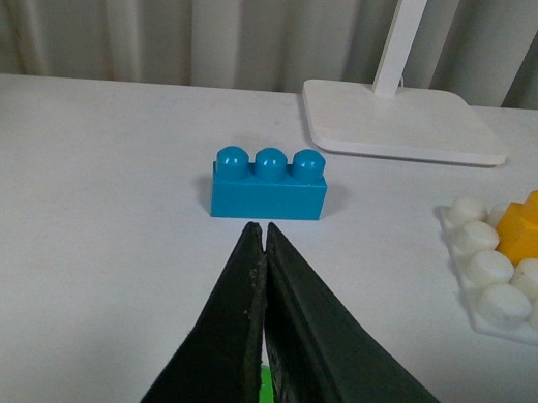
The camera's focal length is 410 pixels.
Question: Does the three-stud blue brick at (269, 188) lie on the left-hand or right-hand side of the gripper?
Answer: right

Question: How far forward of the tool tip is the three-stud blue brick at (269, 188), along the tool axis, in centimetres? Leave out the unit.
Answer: 20.7

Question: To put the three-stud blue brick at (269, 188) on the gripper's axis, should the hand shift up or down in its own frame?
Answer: down

